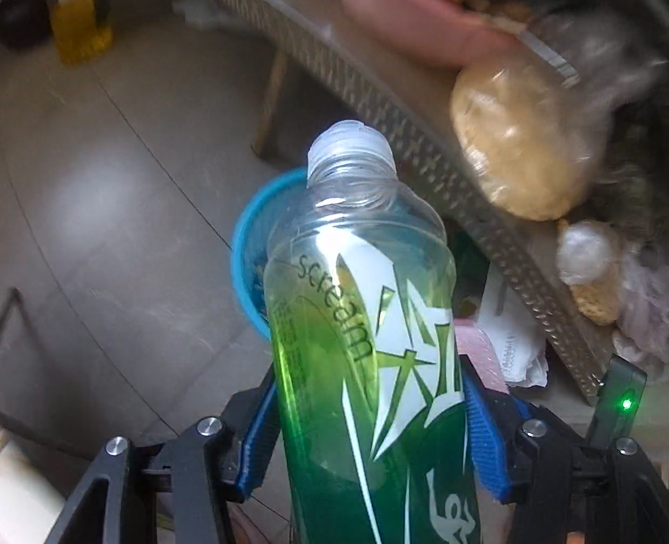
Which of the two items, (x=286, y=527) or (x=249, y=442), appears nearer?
(x=249, y=442)

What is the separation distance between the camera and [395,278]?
0.313 feet

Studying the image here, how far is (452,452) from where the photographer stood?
81 millimetres

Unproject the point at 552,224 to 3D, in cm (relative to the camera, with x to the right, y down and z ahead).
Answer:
(24.1, -5.6, 31.2)

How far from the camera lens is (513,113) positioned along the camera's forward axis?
25.4 centimetres

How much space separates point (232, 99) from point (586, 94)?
65.4 cm

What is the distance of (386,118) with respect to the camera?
31.2 cm

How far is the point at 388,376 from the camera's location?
0.084 meters

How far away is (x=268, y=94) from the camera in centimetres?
45.0

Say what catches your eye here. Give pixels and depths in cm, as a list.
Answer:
- tiled floor (97, 200): 50.2 cm
- basket (248, 254): 38.4 cm

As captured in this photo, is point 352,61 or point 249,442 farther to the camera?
point 352,61

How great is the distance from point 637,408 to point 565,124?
0.256 metres

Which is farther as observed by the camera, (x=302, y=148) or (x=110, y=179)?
(x=302, y=148)

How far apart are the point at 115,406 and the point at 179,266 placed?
10.63 inches

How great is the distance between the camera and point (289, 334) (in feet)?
0.319

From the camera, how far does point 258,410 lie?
90 millimetres

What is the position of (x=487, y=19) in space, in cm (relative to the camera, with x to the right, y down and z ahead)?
(13.6, -24.1, 22.1)

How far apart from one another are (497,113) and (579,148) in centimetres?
8.8
